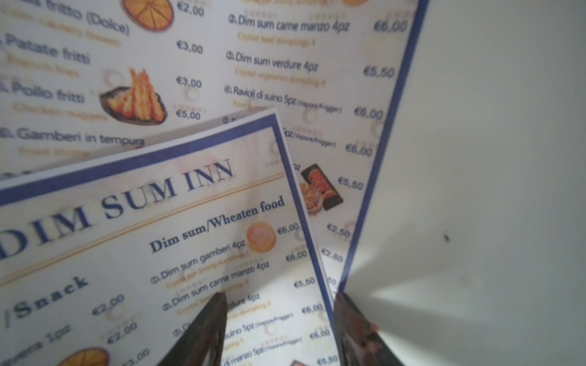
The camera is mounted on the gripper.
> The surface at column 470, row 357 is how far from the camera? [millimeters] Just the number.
73
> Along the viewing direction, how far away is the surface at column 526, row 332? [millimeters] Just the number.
65
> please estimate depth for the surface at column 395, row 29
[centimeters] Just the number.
6.5
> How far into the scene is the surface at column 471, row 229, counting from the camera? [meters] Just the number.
0.066
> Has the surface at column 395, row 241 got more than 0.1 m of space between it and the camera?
No.
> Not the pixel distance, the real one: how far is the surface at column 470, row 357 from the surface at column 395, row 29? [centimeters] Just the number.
10.2
